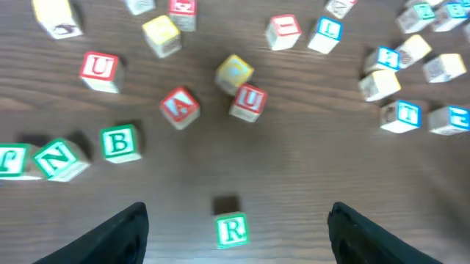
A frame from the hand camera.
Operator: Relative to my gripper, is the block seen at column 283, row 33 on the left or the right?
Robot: Right.
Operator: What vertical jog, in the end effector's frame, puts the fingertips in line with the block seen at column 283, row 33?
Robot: Up by 5.3 cm.
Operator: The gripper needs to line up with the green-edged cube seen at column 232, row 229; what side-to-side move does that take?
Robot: Left by 0.3 cm.
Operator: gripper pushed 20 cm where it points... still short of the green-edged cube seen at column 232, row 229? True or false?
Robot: False.
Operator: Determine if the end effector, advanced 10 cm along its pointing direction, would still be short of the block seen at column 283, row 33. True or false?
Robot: True.
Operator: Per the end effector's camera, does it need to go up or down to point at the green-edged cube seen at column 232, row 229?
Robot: Down.
